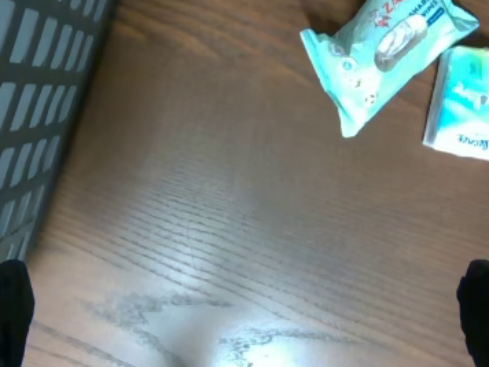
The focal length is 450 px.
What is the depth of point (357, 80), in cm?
30.2
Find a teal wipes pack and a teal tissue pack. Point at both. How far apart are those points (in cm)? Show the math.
Teal wipes pack: pixel (410, 22), depth ≈ 29.6 cm
Teal tissue pack: pixel (480, 77), depth ≈ 30.3 cm
Offset in the image plane ≈ 6.2 cm
Depth offset = 30.3 - 29.6 = 0.7 cm
Straight-line distance = √(offset in the image plane² + depth offset²) = √(6.2² + 0.7²) = 6.2 cm
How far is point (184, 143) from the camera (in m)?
0.349
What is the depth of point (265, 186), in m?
0.346
